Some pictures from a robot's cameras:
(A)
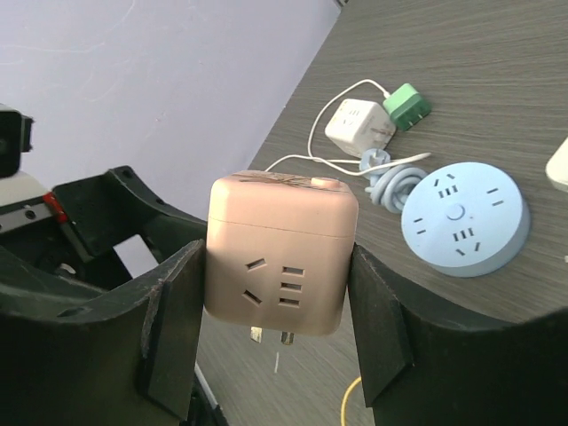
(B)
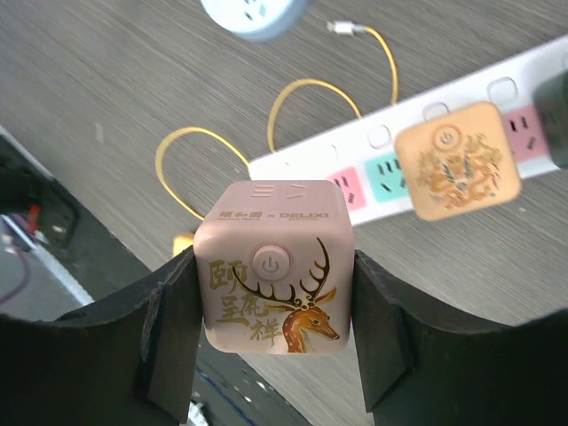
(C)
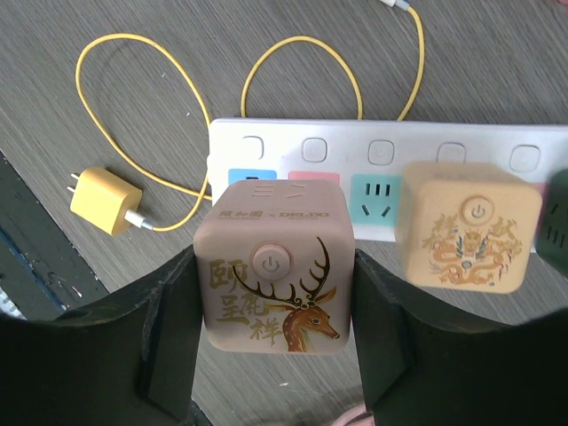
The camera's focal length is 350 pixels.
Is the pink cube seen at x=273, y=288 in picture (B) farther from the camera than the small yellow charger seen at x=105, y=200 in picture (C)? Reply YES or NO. NO.
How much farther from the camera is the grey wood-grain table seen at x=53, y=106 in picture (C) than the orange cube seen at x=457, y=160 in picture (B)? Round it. 10 cm.
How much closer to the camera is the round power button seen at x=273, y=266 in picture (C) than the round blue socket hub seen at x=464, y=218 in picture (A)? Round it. 17 cm.
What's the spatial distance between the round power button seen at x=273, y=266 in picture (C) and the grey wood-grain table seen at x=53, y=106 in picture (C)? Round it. 28 cm.
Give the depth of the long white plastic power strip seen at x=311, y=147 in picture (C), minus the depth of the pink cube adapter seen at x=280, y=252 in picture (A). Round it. 9 cm.
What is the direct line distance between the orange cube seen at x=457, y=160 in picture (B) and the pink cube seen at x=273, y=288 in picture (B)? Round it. 13 cm.
